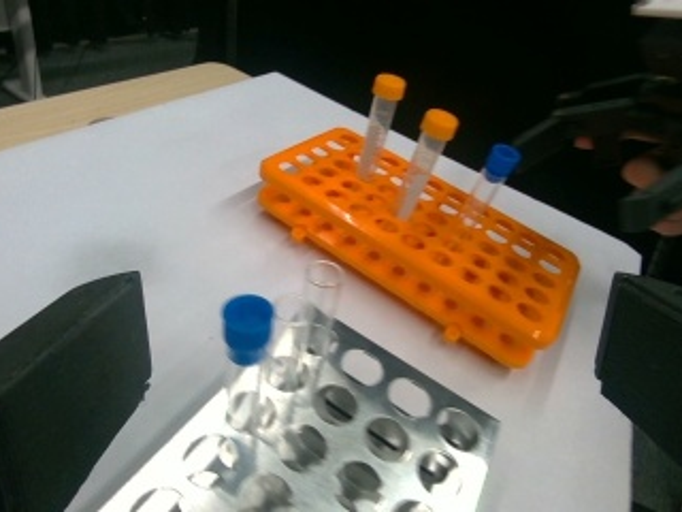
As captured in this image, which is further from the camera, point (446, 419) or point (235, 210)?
point (235, 210)

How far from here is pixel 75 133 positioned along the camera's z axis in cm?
40.1

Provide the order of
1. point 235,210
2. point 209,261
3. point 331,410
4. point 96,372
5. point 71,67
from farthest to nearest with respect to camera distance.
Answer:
point 71,67, point 235,210, point 209,261, point 331,410, point 96,372

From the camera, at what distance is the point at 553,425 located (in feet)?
0.987

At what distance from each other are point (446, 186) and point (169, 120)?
0.913 ft

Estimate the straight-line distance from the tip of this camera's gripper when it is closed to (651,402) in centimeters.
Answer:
6.0

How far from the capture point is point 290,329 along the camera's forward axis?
0.163 m

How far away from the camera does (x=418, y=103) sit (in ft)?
4.013

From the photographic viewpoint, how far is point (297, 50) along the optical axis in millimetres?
1325

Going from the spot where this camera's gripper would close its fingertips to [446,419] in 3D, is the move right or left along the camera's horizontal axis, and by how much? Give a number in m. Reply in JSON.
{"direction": "right", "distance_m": 0.038}

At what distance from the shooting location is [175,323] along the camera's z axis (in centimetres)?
28.1

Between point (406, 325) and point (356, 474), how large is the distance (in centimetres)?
17.6

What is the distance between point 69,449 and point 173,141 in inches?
16.12

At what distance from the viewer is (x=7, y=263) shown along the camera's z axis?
280 mm

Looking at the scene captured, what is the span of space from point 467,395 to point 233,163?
28.6 cm

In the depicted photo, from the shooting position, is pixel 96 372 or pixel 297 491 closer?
pixel 96 372

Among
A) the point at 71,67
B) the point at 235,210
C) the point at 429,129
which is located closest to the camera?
the point at 429,129

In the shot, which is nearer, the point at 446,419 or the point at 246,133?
the point at 446,419

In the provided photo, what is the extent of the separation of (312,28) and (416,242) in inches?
44.66

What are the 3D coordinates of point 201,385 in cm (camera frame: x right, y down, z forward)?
(-7.8, 7.2, 25.6)

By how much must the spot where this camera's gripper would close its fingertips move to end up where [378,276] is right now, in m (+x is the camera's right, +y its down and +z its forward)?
(0.020, 0.007, 0.221)

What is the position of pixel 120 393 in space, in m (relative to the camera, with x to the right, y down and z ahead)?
(-0.037, 0.023, 0.076)

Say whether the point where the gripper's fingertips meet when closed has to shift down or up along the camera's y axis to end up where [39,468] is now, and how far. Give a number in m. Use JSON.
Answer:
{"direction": "down", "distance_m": 0.020}

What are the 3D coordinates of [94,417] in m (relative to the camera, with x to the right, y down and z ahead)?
(-0.037, 0.024, 0.069)

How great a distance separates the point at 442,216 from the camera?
1.198 ft

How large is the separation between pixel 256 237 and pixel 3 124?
274 millimetres

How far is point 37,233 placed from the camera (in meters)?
0.305
